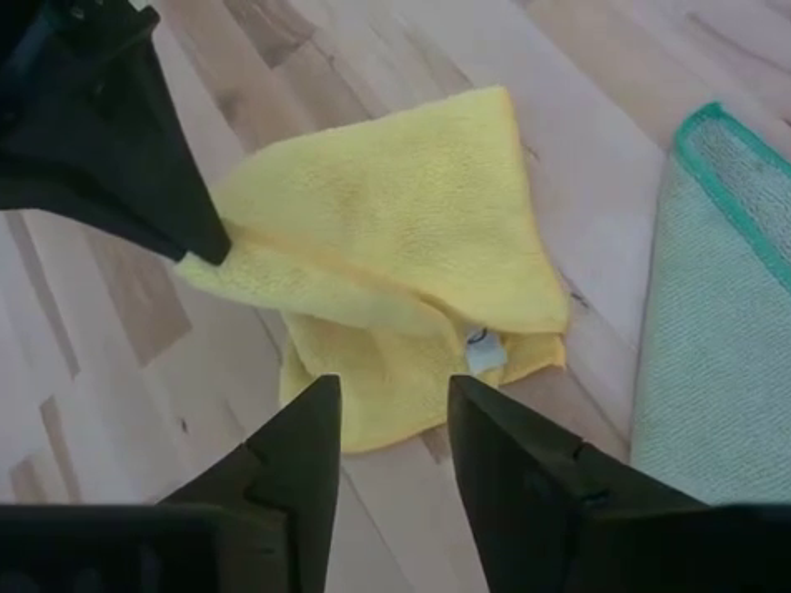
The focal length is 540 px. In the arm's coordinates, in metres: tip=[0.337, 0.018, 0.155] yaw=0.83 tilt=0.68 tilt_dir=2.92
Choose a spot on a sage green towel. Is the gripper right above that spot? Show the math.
Sage green towel: pixel (751, 426)
Where the gripper would land: (494, 412)
Error right in the picture ≈ 0.104 m
Error up in the picture ≈ -0.006 m
Picture right, in the arm's axes = (cos(yaw), sin(yaw)) = (cos(0.83), sin(0.83)) = (0.675, 0.738)
Picture up, in the arm's axes = (-sin(yaw), cos(yaw)) = (-0.738, 0.675)
Move = error right × picture right + error up × picture up = 0.104 × (0.675, 0.738) + (-0.006) × (-0.738, 0.675) = (0.075, 0.073) m
New position = tip + move = (0.337, 0.018) + (0.075, 0.073) = (0.412, 0.091) m
Length of the move = √(0.075² + 0.073²) = 0.105 m
Lined up (within 0.02 m)? 0.105 ≥ 0.02, so no
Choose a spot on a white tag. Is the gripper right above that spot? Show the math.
White tag: pixel (486, 354)
Where the gripper would land: (494, 412)
Error right in the picture ≈ -0.002 m
Error up in the picture ≈ 0.027 m
Picture right, in the arm's axes = (cos(yaw), sin(yaw)) = (cos(0.83), sin(0.83)) = (0.675, 0.738)
Picture up, in the arm's axes = (-sin(yaw), cos(yaw)) = (-0.738, 0.675)
Move = error right × picture right + error up × picture up = -0.002 × (0.675, 0.738) + 0.027 × (-0.738, 0.675) = (-0.021, 0.017) m
New position = tip + move = (0.337, 0.018) + (-0.021, 0.017) = (0.316, 0.035) m
Length of the move = √((-0.021)² + 0.017²) = 0.027 m
Lined up (within 0.02 m)? 0.027 ≥ 0.02, so no
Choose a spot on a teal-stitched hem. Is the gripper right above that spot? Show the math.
Teal-stitched hem: pixel (712, 113)
Where the gripper would land: (494, 412)
Error right in the picture ≈ 0.107 m
Error up in the picture ≈ 0.135 m
Picture right, in the arm's axes = (cos(yaw), sin(yaw)) = (cos(0.83), sin(0.83)) = (0.675, 0.738)
Picture up, in the arm's axes = (-sin(yaw), cos(yaw)) = (-0.738, 0.675)
Move = error right × picture right + error up × picture up = 0.107 × (0.675, 0.738) + 0.135 × (-0.738, 0.675) = (-0.027, 0.170) m
New position = tip + move = (0.337, 0.018) + (-0.027, 0.170) = (0.310, 0.188) m
Length of the move = √((-0.027)² + 0.170²) = 0.172 m
Lined up (within 0.02 m)? 0.172 ≥ 0.02, so no
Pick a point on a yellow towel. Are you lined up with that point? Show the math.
Yellow towel: pixel (434, 196)
Where the gripper would land: (494, 412)
Error right in the picture ≈ -0.018 m
Error up in the picture ≈ 0.099 m
Picture right, in the arm's axes = (cos(yaw), sin(yaw)) = (cos(0.83), sin(0.83)) = (0.675, 0.738)
Picture up, in the arm's axes = (-sin(yaw), cos(yaw)) = (-0.738, 0.675)
Move = error right × picture right + error up × picture up = -0.018 × (0.675, 0.738) + 0.099 × (-0.738, 0.675) = (-0.085, 0.054) m
New position = tip + move = (0.337, 0.018) + (-0.085, 0.054) = (0.252, 0.072) m
Length of the move = √((-0.085)² + 0.054²) = 0.101 m
Lined up (within 0.02 m)? 0.101 ≥ 0.02, so no
